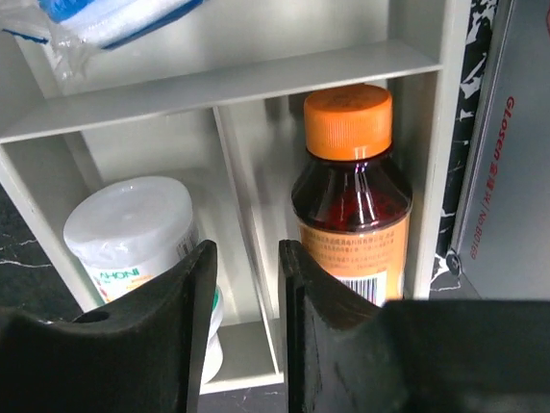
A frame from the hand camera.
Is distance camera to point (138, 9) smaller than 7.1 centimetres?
no

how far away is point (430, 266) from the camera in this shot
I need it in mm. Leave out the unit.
153

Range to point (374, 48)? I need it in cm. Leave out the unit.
12.8

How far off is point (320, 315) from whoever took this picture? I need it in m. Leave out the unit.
0.070

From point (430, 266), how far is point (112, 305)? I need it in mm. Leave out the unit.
122

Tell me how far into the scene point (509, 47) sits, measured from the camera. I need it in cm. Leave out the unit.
12.8

